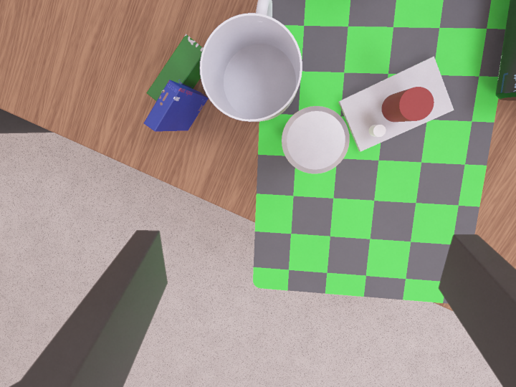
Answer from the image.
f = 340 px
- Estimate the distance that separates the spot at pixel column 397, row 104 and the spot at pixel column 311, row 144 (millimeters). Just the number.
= 114
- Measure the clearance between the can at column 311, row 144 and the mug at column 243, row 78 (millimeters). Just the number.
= 11
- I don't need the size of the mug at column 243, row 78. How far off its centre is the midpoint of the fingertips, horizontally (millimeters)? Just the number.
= 101
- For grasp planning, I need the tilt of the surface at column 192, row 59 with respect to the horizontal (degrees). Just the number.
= 0
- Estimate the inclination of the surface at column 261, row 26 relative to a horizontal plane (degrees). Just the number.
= 89
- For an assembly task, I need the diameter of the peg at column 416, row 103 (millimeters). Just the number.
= 31
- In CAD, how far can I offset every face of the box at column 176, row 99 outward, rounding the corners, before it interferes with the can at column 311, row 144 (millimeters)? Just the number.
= 97
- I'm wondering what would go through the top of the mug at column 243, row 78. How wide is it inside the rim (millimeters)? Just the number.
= 87
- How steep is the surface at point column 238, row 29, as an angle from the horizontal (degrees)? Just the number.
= 89
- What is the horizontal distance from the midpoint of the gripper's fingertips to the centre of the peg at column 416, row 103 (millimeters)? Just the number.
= 128
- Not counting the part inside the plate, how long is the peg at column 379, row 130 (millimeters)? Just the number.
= 22
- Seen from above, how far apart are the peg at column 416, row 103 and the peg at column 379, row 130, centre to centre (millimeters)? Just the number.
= 33
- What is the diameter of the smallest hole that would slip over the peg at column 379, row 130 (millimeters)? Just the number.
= 13
